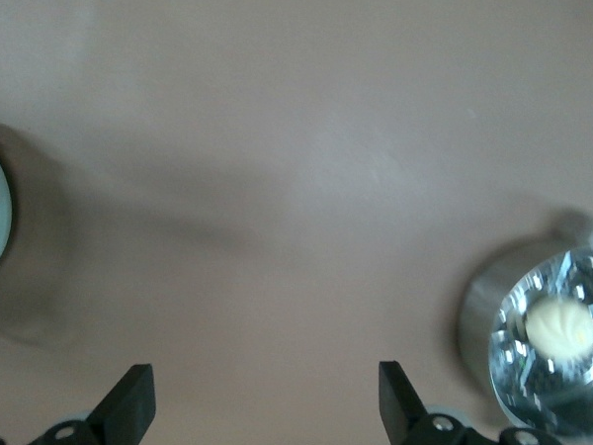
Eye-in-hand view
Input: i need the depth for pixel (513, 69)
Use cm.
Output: Roughly 46.1 centimeters from the viewpoint.
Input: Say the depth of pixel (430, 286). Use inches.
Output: It's roughly 19.5 inches from the lens.
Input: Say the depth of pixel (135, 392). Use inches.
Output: 5.1 inches from the camera.
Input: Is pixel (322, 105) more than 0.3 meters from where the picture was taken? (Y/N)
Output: Y.
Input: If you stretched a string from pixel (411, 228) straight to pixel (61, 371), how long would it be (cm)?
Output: approx 48.4 centimeters
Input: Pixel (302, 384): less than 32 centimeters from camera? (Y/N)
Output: N.
